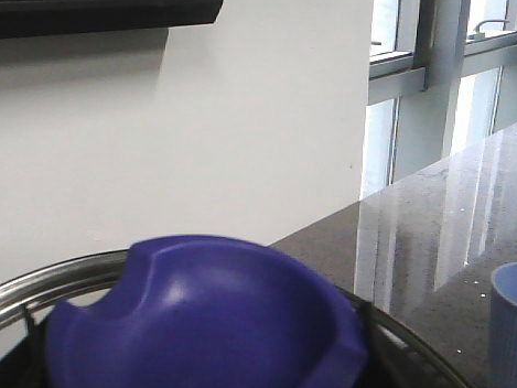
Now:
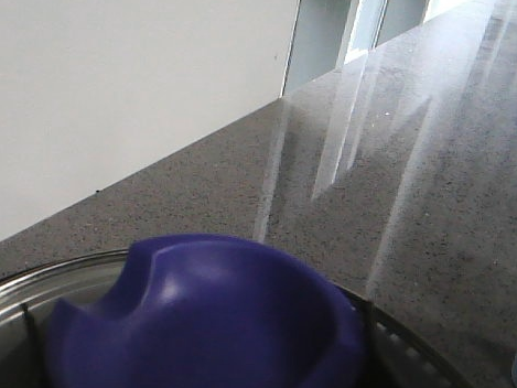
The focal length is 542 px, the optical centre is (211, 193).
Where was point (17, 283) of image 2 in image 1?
moved
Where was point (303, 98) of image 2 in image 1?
[382, 200]
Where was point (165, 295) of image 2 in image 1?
moved
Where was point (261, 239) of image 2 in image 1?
hidden
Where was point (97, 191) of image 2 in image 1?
hidden
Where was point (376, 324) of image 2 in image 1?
on the gripper
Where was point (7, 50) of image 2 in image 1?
[135, 181]
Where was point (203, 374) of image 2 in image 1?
moved
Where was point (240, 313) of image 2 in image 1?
moved
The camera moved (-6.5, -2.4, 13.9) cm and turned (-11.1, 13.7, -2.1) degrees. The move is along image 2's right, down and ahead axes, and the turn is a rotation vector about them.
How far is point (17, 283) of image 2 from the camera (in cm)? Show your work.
Match in image 1: it moved, so can't triangulate
Estimated depth ≈ 17.3 cm
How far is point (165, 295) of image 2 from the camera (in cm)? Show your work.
Match in image 1: it moved, so can't triangulate
Estimated depth ≈ 11.2 cm
